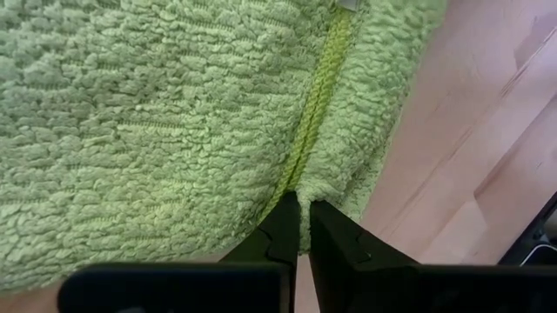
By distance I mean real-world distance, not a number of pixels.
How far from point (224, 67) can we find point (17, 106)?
5.6 centimetres

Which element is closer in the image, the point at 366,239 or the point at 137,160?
the point at 366,239

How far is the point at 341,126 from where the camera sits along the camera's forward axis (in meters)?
0.106

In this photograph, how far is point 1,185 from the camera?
0.078m

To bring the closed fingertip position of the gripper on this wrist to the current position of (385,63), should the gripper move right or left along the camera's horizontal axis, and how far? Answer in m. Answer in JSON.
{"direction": "right", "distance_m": 0.028}

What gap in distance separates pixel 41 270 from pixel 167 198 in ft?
0.135

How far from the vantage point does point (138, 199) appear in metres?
0.095

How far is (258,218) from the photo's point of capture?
4.46 inches

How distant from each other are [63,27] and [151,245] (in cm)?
7.0

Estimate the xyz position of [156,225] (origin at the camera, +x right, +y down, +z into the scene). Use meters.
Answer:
(-0.043, 0.023, 0.097)

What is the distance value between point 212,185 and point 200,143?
1.6 cm

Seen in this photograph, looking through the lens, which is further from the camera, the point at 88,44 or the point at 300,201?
the point at 300,201

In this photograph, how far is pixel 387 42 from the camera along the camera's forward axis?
0.101 meters

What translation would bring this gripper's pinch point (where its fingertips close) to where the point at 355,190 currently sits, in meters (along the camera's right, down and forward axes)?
(0.021, -0.006, 0.006)

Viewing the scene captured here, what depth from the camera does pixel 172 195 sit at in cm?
9.8

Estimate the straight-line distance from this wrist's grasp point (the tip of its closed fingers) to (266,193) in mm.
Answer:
17

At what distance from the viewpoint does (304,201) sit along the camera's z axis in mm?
98

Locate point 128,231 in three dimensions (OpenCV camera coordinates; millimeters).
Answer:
(-51, 24, 94)

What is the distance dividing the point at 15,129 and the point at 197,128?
48 millimetres

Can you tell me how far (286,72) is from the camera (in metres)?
0.103

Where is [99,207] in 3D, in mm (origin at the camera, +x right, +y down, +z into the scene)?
(-59, 16, 90)

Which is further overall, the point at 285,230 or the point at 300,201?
the point at 300,201

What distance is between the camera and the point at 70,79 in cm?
7.6

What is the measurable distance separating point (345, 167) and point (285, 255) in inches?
2.06
